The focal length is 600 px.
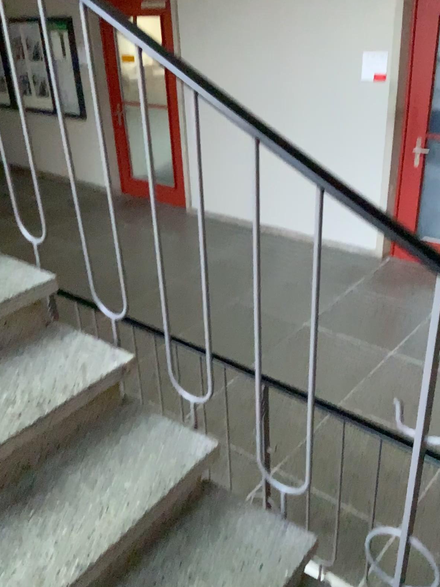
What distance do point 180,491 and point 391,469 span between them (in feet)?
6.53

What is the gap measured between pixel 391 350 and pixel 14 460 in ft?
10.6

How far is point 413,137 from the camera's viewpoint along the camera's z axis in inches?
189

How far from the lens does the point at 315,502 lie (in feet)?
9.45

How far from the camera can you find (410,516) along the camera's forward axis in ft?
6.10

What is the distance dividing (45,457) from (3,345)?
1.21 feet

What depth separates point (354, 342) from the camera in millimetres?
4303

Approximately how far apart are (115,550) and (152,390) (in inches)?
82.4

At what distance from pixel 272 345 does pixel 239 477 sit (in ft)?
4.82

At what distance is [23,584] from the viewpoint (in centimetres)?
119

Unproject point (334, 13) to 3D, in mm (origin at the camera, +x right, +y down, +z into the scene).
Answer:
(916, -2234, 4834)

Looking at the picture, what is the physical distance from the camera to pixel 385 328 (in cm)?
448

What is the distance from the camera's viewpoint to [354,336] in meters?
4.38

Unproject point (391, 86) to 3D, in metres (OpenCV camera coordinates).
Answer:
(1.34, -1.62, 4.75)

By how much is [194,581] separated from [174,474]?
0.24 meters

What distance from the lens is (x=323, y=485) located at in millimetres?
3035

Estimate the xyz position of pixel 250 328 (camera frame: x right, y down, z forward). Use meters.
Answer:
(0.07, 0.08, 1.34)

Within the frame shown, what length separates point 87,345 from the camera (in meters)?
1.72

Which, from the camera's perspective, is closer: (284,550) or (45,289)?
(284,550)
